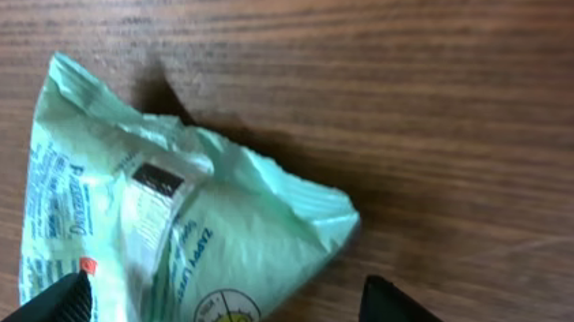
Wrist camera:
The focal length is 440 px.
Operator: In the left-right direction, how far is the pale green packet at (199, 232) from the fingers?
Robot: Maybe 0.5 cm to the left.
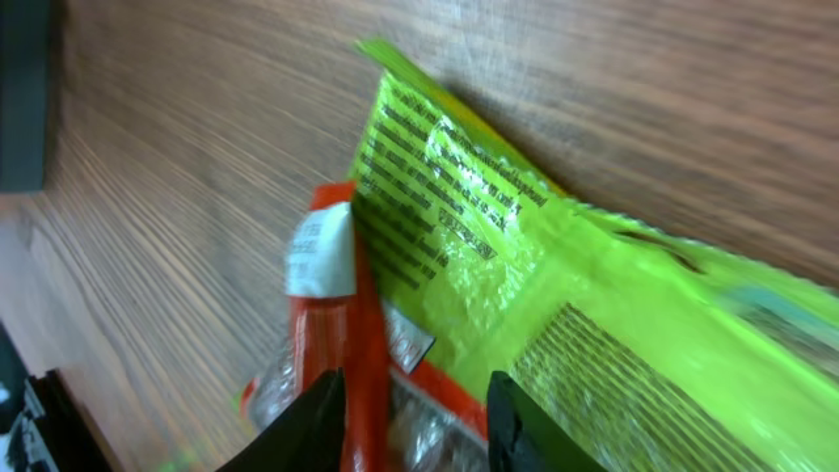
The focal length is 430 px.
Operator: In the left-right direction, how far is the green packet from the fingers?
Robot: Maybe 5.3 cm to the right.
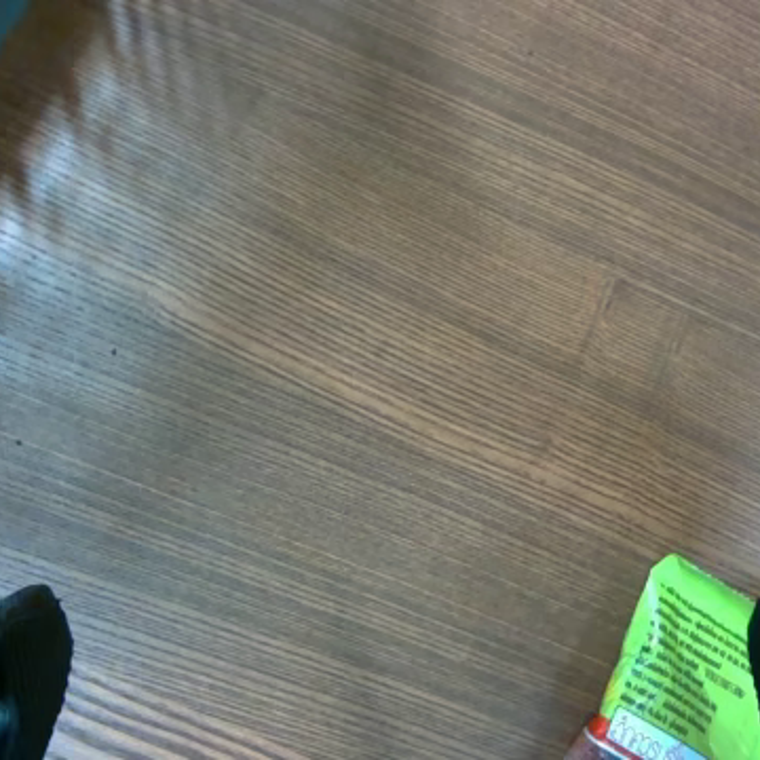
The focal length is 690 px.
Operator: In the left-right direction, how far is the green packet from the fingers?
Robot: Maybe 9.9 cm to the right.
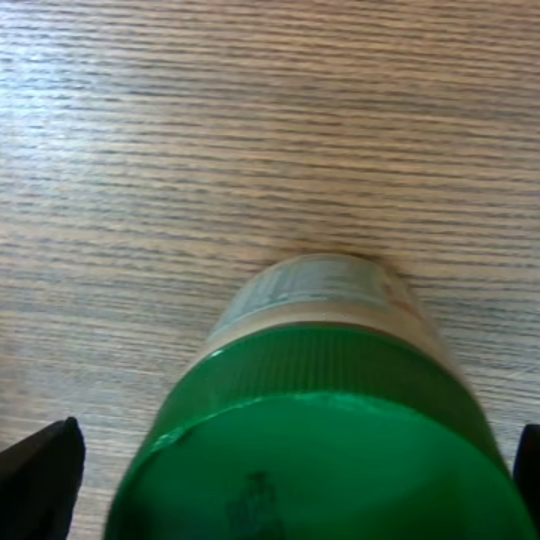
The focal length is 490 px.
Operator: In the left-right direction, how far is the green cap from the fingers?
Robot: Maybe 0.3 cm to the right.
